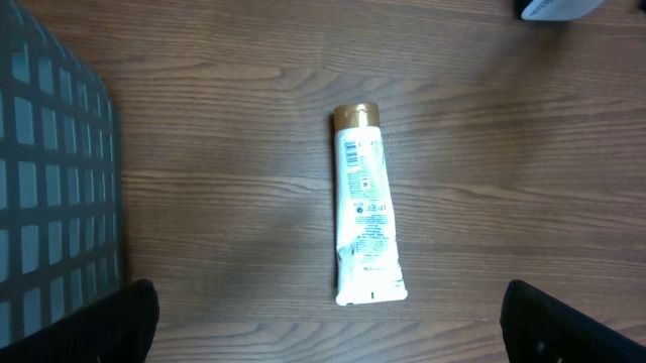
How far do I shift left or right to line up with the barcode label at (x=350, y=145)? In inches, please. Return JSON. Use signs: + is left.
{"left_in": -1}
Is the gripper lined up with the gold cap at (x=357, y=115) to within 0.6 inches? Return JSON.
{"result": false}
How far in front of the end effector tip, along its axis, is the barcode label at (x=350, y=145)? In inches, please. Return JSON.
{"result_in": 10}
